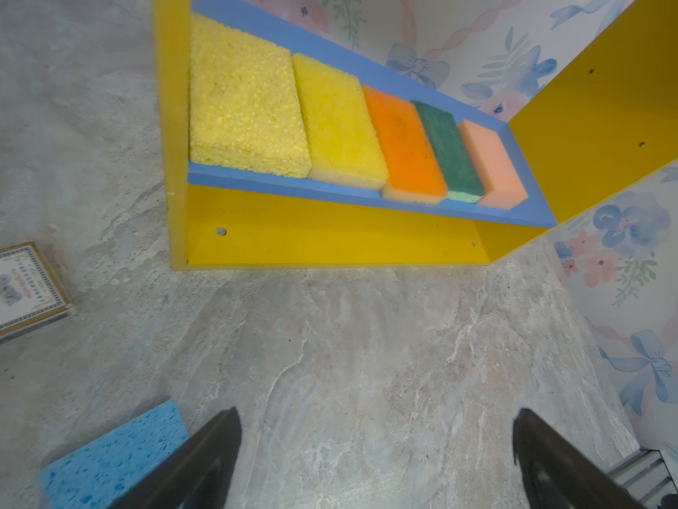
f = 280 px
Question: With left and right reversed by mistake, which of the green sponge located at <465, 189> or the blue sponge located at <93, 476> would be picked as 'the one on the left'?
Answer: The green sponge

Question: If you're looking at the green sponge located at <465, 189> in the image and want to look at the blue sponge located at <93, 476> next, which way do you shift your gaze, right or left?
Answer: Left

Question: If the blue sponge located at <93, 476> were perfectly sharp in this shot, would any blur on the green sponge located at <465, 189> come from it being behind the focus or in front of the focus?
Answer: Behind the focus

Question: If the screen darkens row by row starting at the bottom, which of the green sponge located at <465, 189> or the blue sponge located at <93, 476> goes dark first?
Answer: The blue sponge

